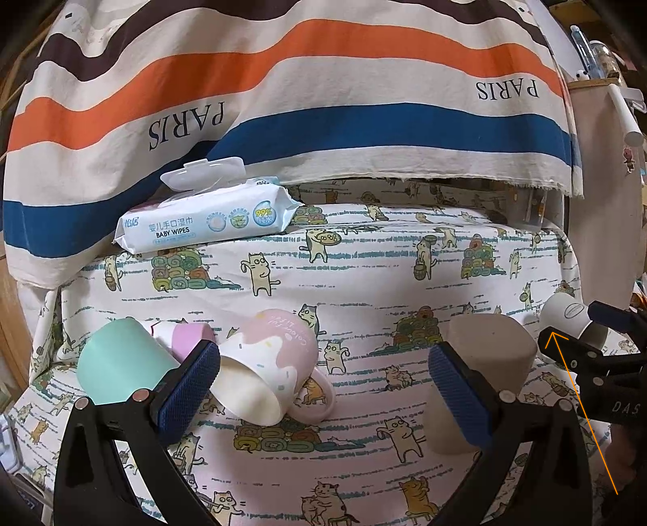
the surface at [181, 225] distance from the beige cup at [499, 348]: 29.3 centimeters
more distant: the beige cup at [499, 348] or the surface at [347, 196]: The surface at [347, 196]
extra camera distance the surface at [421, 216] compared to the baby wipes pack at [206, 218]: 13.8 centimeters
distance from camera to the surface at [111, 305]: 24.2 centimeters
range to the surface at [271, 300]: 27.9 centimeters
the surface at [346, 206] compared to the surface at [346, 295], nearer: The surface at [346, 295]
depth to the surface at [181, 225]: 22.2 centimeters
